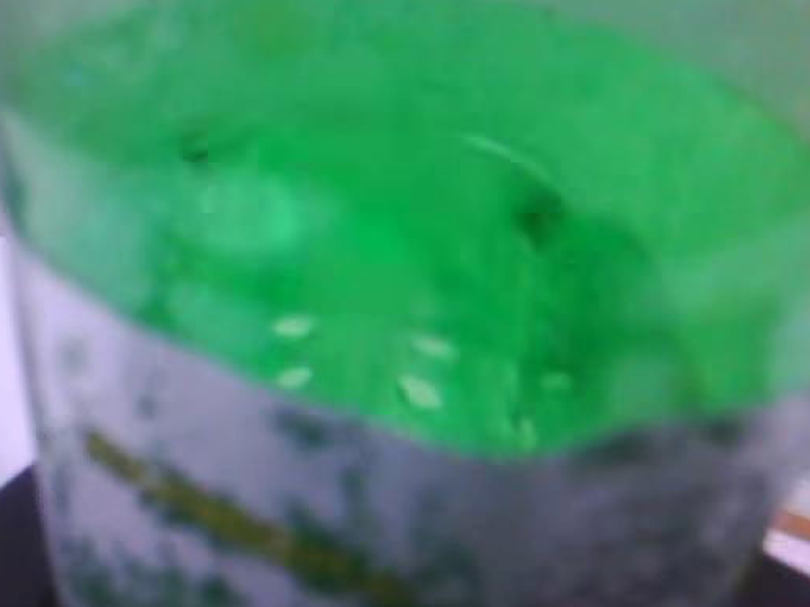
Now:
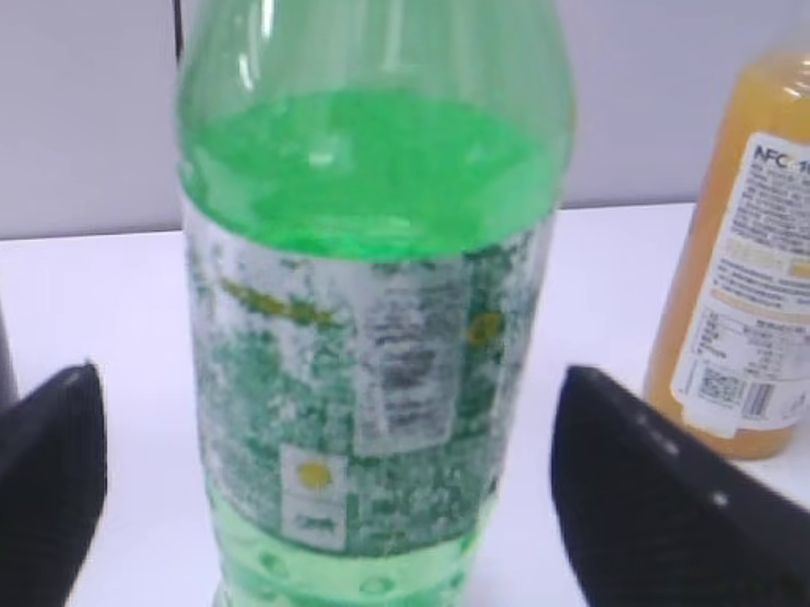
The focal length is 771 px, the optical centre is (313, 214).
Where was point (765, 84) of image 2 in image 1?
out of view
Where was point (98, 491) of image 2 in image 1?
on the gripper
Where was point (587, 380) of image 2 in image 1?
on the gripper
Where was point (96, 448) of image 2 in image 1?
on the gripper
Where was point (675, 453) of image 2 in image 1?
on the gripper
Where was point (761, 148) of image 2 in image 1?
out of view
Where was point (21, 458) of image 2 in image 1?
on the gripper
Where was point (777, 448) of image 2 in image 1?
out of view
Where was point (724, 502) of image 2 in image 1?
on the gripper
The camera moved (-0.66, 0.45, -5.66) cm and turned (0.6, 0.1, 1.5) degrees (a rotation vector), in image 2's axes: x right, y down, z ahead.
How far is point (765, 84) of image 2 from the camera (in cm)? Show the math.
Match in image 1: out of view, so can't triangulate
Depth by eye: about 22.9 cm
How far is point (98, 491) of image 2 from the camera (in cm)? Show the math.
Match in image 1: it moves with the camera, so can't triangulate
Depth by eye: about 11.5 cm
